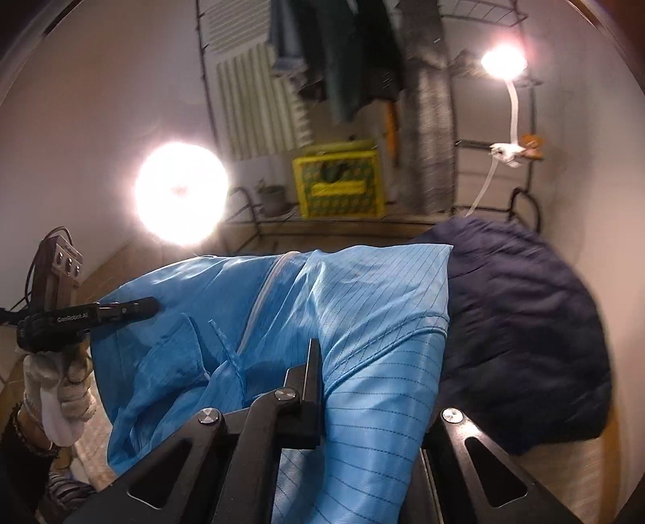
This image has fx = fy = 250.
Say the depth of the yellow crate @ column 339, row 181. Measure in millimeters. Answer in JSON. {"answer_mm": 913}
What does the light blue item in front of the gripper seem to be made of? It seems to be made of a thin woven fabric with fine dark lines.
Estimate depth: the surface at column 244, row 148. Measure in millimeters. Answer in JSON. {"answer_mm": 1003}
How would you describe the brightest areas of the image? Overexposed, glowing light sources
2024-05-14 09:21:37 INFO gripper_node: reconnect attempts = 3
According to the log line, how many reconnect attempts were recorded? 3 attempts
Compute the depth of the surface at column 123, row 359 in camera coordinates. Measure in millimeters. Answer in JSON. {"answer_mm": 120}
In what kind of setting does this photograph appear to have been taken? It appears to have been taken in an indoor room with a metal rack where garments are hanging.
